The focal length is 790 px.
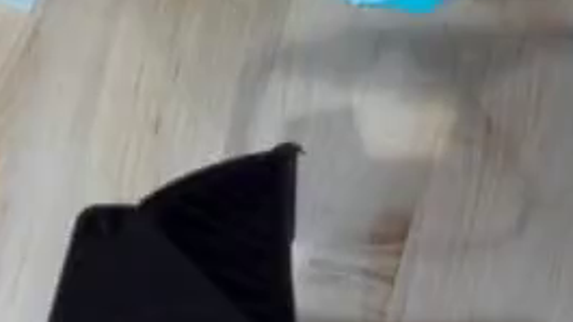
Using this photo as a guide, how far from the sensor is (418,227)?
407 mm

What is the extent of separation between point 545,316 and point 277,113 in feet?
0.56

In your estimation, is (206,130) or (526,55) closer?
(526,55)

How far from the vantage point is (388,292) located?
412 millimetres

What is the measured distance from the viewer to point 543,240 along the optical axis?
0.39m

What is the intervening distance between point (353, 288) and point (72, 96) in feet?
0.62

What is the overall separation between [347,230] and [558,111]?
0.12 m

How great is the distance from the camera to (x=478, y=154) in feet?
1.31

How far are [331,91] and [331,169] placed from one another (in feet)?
0.14

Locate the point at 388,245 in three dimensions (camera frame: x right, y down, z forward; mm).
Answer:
(53, 44, 411)

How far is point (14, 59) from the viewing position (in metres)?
0.45

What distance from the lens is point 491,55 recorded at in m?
0.40

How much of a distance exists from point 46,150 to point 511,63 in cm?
25.9

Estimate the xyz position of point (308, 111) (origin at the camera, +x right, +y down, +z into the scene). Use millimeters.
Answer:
(12, -26, 416)

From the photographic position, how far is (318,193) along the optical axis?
417 millimetres

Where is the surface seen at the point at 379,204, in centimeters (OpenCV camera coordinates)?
(4.9, 2.2, 41.1)

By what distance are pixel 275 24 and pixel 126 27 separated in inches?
3.34

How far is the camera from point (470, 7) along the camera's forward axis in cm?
39.7

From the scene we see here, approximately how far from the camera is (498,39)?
1.295 ft
